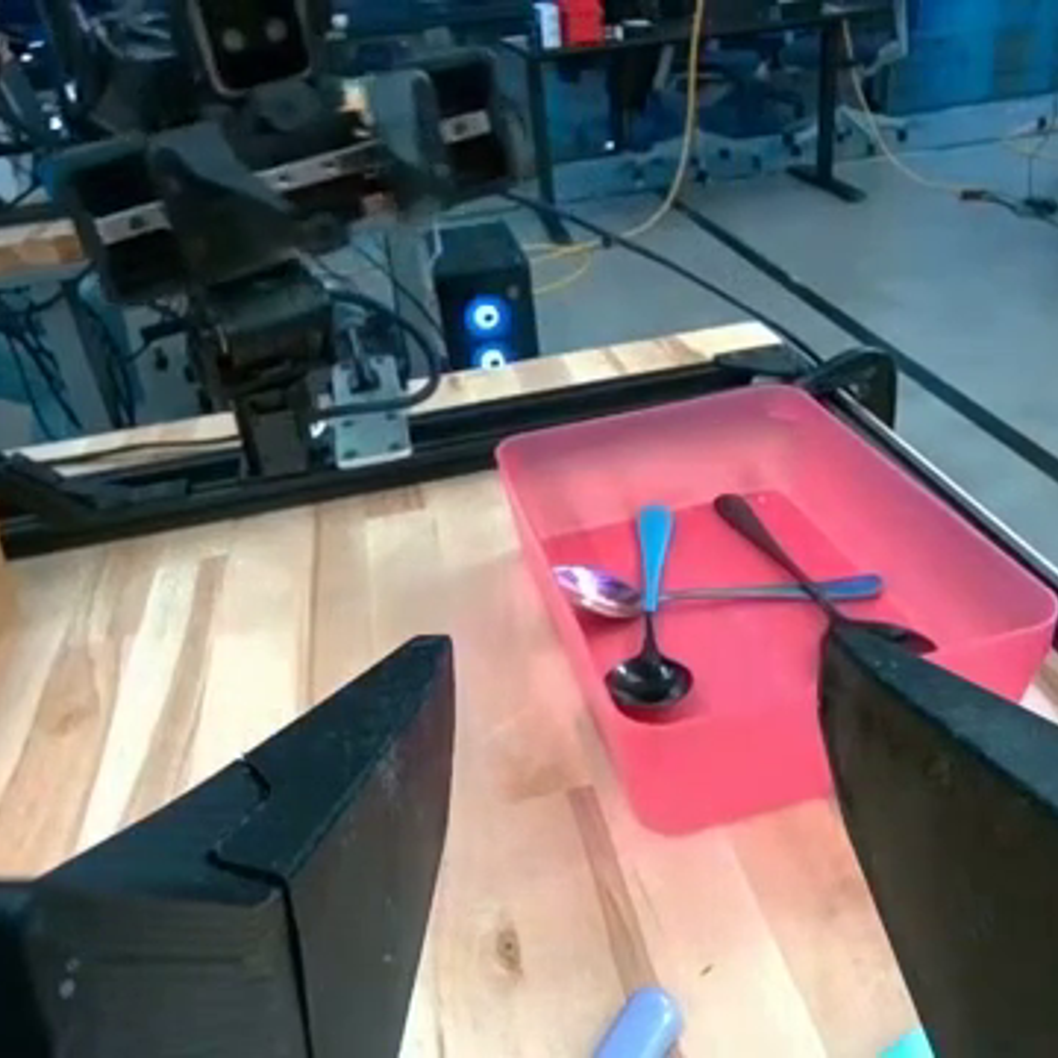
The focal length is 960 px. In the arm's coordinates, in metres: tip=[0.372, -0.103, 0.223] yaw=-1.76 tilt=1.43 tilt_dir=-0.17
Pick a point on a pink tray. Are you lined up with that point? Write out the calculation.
Pink tray: at (924, 601)
Where the gripper would land if it went straight down: below the picture
Offset right in the picture ≈ 0.136 m
Offset up in the picture ≈ 0.320 m
Picture right, in the arm's axes = (cos(yaw), sin(yaw)) = (cos(-1.76), sin(-1.76)) = (-0.188, -0.982)
Picture up, in the arm's axes = (-sin(yaw), cos(yaw)) = (0.982, -0.188)
Move = offset right × picture right + offset up × picture up = 0.136 × (-0.188, -0.982) + 0.320 × (0.982, -0.188) = (0.289, -0.194) m
Target = tip + move = (0.372, -0.103) + (0.289, -0.194) = (0.661, -0.297) m
Distance to move = √(0.289² + (-0.194)²) = 0.348 m
Lined up (within 0.02 m)? 0.348 ≥ 0.02, so no
